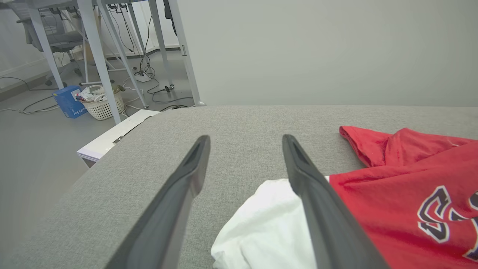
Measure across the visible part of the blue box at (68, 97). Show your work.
Actual size ~ 21.2 cm
Endpoints: (64, 88), (78, 116)
Size in the image = sqrt((78 - 64)**2 + (116 - 88)**2) = 31 px
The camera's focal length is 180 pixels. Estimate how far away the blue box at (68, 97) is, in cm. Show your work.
Distance from the camera = focal length * actual size / size in the image = 180 * 21.2 / 31 = 123.1 cm
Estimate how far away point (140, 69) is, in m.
2.057
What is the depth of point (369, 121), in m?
0.316
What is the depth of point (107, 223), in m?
0.210
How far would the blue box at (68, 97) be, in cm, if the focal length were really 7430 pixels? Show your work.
Distance from the camera = focal length * actual size / size in the image = 7430 * 21.2 / 31 = 5081.2 cm
